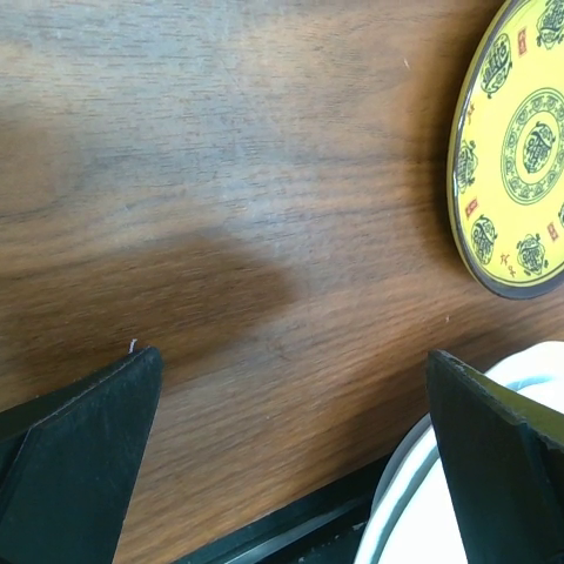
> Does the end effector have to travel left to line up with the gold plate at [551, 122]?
no
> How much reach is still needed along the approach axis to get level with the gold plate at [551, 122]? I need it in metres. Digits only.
0.127
